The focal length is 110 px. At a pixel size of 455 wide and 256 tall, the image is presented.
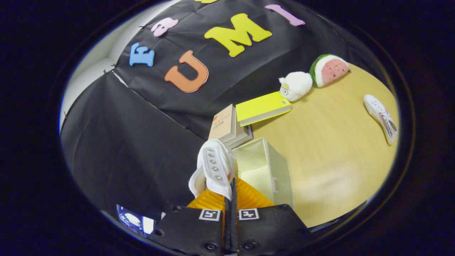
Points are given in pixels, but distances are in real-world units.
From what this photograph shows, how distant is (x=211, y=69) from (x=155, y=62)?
1.588 feet

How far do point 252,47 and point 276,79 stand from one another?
0.299 meters

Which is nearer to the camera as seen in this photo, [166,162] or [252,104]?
[252,104]

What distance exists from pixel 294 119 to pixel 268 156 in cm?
30.3

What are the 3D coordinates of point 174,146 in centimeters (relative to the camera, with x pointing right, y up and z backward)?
(-46.3, -14.3, -85.8)

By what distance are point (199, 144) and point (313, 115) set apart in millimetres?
918

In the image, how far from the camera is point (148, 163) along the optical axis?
2.192ft

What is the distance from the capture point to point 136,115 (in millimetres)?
694

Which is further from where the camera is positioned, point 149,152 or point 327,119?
point 149,152

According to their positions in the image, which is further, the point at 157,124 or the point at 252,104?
the point at 157,124

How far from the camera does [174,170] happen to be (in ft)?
2.577

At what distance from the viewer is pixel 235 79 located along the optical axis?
0.701 meters

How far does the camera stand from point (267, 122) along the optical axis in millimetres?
576

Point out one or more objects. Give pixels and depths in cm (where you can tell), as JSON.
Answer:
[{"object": "white canvas shoe", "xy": [213, 167], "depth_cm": 12.6}, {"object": "watermelon-slice plush", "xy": [329, 69]}, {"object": "white plush toy", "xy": [296, 85], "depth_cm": 42.8}, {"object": "yellow book", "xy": [262, 107], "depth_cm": 53.7}, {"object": "cream storage box", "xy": [281, 167], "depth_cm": 28.6}]

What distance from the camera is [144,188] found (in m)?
0.555

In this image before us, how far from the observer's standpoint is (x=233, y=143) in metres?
0.578

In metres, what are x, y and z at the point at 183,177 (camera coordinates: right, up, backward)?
(-0.389, -0.439, -0.806)

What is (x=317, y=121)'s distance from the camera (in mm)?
354
